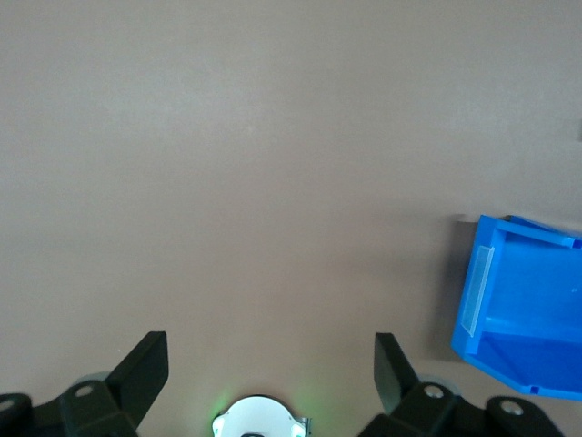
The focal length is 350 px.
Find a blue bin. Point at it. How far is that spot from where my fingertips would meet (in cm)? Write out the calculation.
Where the fingertips would meet: pixel (271, 355), depth ≈ 16.4 cm
Blue bin: pixel (518, 328), depth ≈ 62.2 cm
Ahead = object depth − fingertip depth = 62.2 − 16.4 = 45.8 cm
Right of the fingertips ≈ 41.1 cm
Down from the fingertips ≈ 12.6 cm
Distance = √(ahead² + right² + down²) = √(45.8² + 41.1² + 12.6²) = 62.8 cm
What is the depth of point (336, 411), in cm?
68.5
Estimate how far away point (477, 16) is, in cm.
53.7
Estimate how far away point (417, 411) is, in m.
0.096
